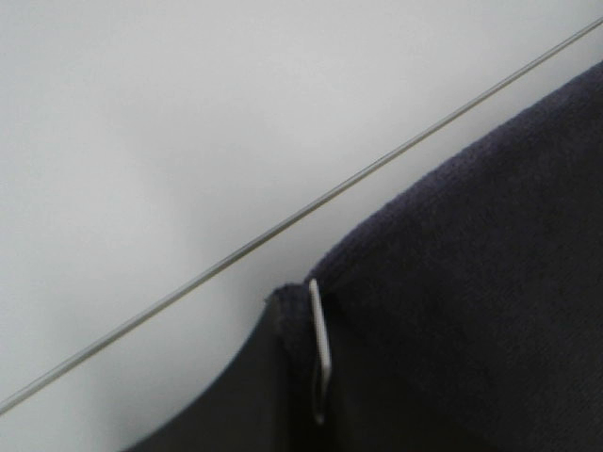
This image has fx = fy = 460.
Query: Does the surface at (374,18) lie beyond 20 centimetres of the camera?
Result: yes
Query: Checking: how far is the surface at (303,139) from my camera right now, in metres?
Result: 0.241 metres, roughly.
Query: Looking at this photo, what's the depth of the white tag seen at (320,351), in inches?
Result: I'd say 3.6 inches.
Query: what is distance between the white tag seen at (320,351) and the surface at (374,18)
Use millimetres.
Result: Around 240 millimetres.
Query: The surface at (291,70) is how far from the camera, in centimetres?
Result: Somewhere near 26.5 centimetres.
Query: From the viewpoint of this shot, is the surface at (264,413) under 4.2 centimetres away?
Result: no
